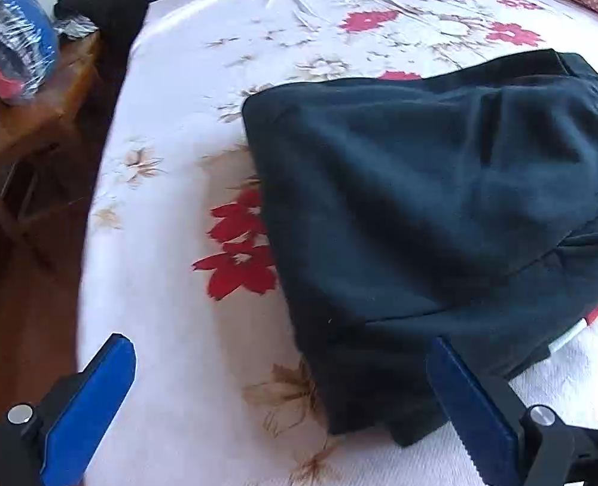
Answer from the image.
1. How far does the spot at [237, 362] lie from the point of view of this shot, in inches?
7.9
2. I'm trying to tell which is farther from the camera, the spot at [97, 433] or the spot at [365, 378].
spot at [365, 378]
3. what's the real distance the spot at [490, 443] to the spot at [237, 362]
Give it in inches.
6.1
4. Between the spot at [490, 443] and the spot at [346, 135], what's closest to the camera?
spot at [490, 443]
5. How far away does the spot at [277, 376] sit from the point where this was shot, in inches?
7.5
